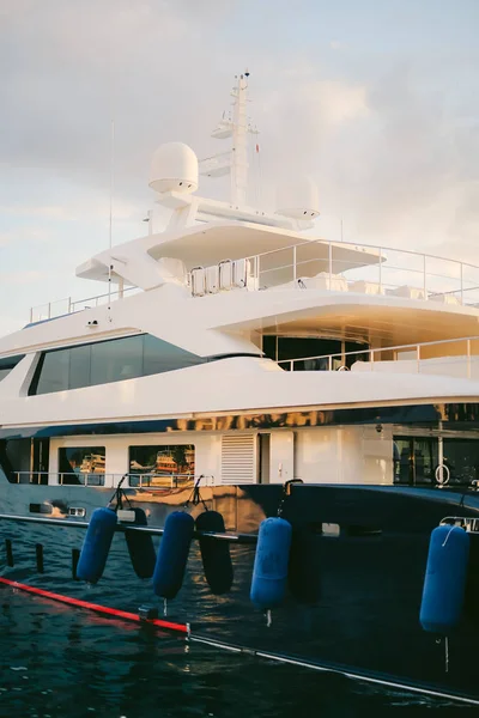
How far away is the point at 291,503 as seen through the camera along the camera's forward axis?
11.0 metres

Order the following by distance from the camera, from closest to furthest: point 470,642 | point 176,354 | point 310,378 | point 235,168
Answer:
1. point 470,642
2. point 310,378
3. point 176,354
4. point 235,168

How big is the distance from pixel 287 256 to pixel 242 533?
6181 mm

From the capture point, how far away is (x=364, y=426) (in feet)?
38.0

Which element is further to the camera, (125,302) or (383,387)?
(125,302)

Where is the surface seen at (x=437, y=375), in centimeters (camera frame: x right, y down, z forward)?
(254, 21, 1089)

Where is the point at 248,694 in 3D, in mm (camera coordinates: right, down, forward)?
(107, 4010, 10133)

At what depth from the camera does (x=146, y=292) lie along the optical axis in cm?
1491

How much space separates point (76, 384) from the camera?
1631 centimetres

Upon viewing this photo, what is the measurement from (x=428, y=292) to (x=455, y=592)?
25.4 feet

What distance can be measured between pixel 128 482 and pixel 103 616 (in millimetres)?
2257

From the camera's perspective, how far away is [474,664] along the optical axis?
364 inches

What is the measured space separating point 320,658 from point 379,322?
16.6 feet

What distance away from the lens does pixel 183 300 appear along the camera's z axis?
14039mm

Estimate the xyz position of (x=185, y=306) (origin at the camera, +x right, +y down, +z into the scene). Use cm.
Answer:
(-90, -86, 1396)

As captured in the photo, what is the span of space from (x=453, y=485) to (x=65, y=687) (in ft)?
18.6

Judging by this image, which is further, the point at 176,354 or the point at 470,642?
the point at 176,354

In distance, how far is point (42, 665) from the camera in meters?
11.4

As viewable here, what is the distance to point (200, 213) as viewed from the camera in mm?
17547

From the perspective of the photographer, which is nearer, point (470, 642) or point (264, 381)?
point (470, 642)

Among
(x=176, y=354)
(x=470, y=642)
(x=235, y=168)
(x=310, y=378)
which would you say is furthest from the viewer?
(x=235, y=168)

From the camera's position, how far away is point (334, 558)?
34.3 feet

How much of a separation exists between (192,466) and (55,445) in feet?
14.1
